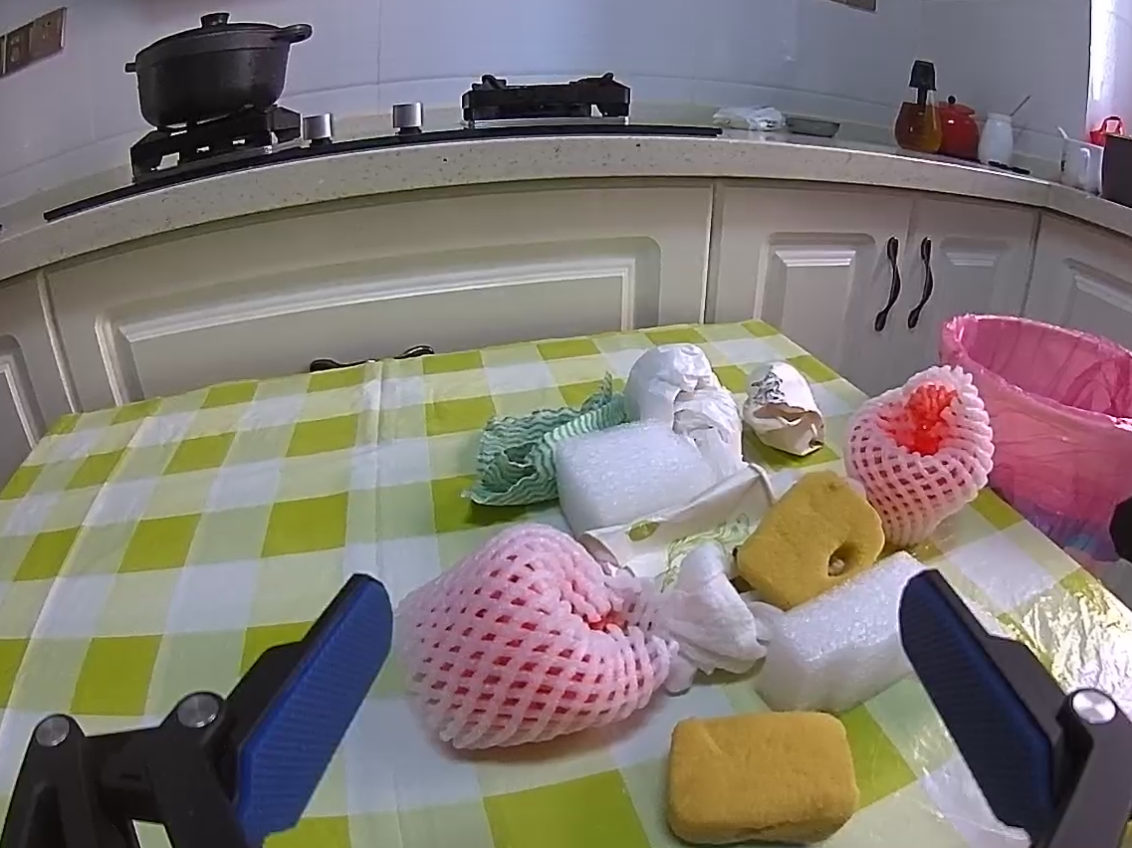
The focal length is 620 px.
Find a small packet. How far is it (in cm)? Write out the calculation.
Pixel: (779, 406)
Edges: (761, 367), (798, 455)
Apparent size = √((798 - 761)² + (455 - 367)²) = 95 px
True size ≈ 6.6 cm
Depth = focal length × true size / apparent size = 620 × 6.6 / 95 = 43.1 cm
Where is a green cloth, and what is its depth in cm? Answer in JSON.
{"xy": [525, 478], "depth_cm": 35.2}
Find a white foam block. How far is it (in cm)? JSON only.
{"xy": [834, 649], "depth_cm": 21.7}
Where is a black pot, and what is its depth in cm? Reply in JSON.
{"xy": [214, 70], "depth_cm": 52.9}
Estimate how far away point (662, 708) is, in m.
0.246
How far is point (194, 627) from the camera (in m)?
0.252
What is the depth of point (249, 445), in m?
0.414
